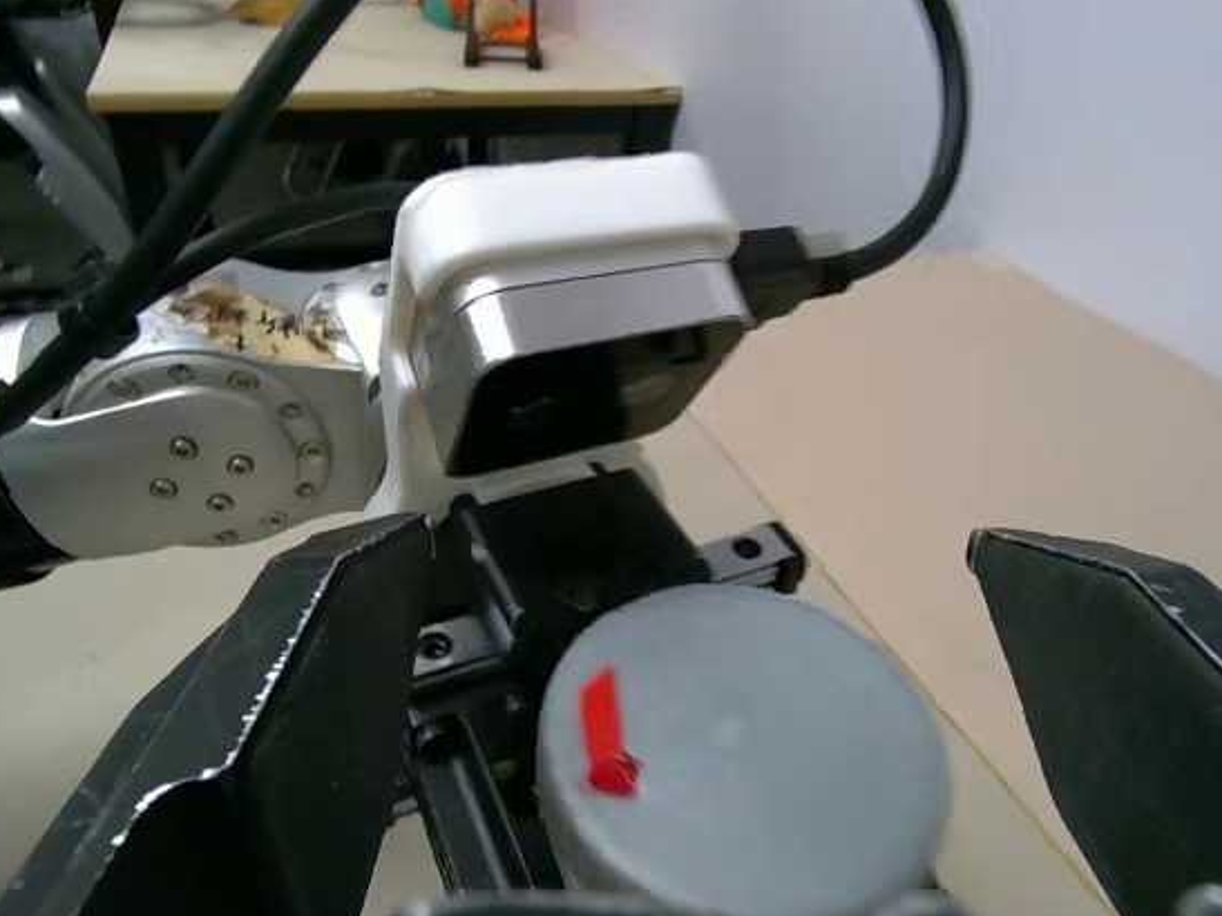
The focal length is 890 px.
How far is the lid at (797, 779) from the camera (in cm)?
10.4
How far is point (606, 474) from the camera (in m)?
0.169
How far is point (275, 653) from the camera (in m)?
0.066
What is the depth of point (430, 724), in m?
0.139
